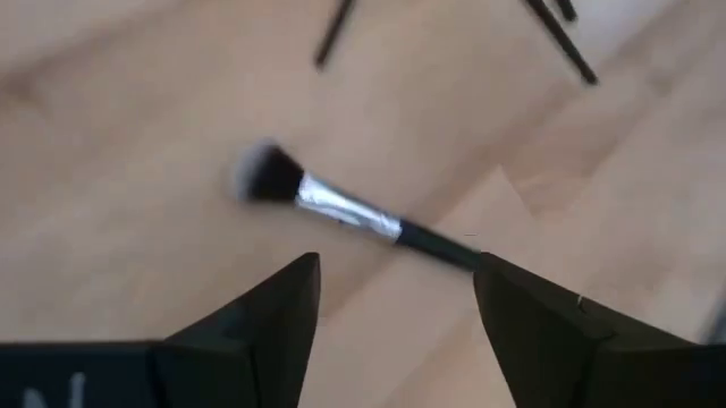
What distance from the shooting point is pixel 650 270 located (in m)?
0.239

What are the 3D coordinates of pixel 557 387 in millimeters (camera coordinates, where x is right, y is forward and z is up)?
(36, 68, -34)

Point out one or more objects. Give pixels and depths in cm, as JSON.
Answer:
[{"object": "thick brush", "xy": [339, 210], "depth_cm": 15.7}]

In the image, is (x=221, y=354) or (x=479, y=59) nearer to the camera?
(x=221, y=354)

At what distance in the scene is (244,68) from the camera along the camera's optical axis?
0.149 metres

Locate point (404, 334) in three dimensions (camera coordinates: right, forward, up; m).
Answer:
(0.017, 0.167, -0.058)

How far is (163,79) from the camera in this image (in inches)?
5.39

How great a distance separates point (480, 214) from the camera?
18.8cm

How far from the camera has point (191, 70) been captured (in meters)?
0.141

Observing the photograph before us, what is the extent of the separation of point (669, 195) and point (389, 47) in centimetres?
22.6

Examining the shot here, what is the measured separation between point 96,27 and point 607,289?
283 millimetres

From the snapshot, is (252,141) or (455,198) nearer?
(252,141)

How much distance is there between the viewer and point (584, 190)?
0.220 m

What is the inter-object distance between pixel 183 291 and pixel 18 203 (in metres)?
0.058

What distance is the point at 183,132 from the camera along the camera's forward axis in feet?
0.453

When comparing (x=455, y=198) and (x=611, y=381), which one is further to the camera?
(x=455, y=198)

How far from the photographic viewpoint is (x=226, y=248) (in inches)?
5.53

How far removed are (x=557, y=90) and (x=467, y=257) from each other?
4.78 inches
